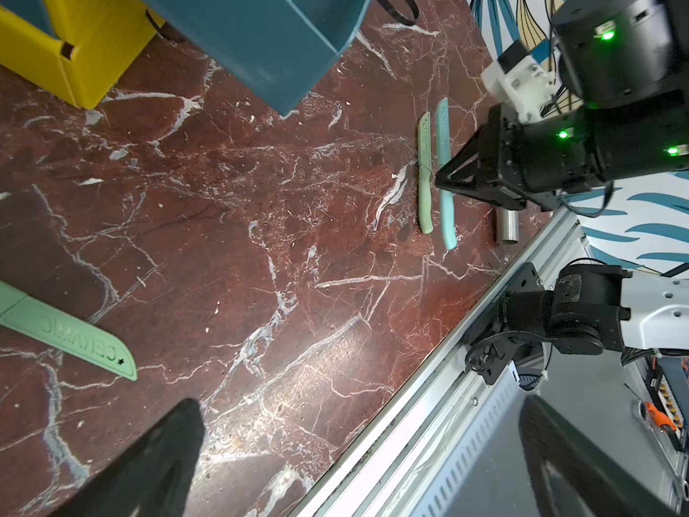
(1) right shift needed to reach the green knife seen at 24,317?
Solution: No
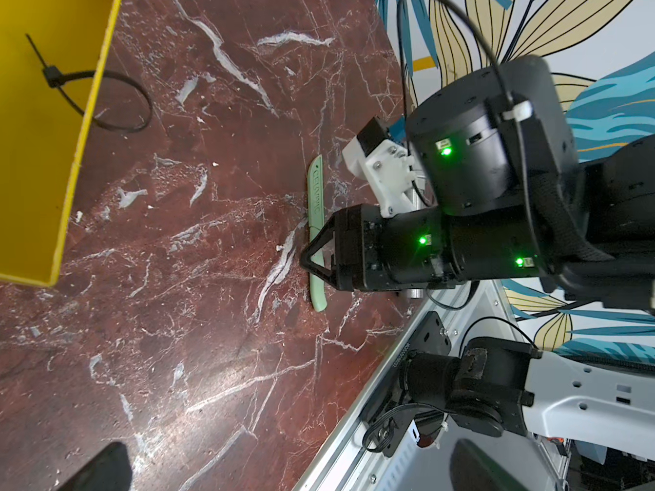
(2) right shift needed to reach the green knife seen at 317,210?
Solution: Yes
